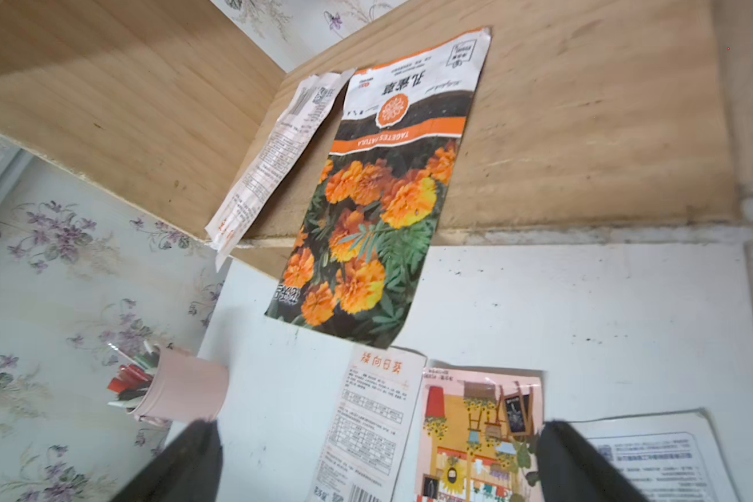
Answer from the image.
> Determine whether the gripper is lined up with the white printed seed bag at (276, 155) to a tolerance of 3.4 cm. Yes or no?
no
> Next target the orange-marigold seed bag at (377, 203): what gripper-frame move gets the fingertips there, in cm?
right: 0.2 cm, up: 0.5 cm and forward: 12.5 cm
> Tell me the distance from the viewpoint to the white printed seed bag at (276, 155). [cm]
32.5 cm
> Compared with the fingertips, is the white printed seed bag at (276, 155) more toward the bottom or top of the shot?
top
